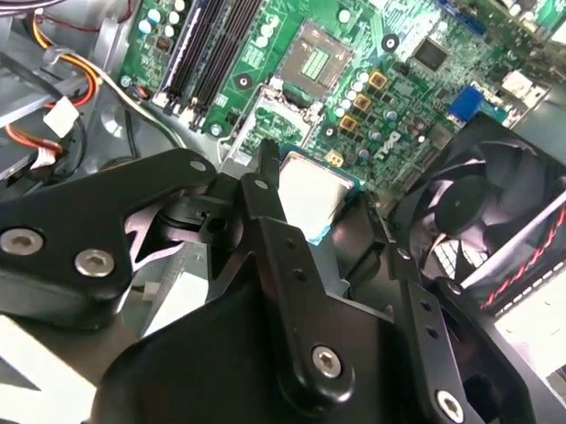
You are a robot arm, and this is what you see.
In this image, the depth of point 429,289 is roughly one hundred sixteen millimetres.
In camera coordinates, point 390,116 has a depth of two hundred sixty-eight millimetres.
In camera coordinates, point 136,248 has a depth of ninety-three millimetres.
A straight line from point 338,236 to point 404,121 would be one hundred sixty-six millimetres long.
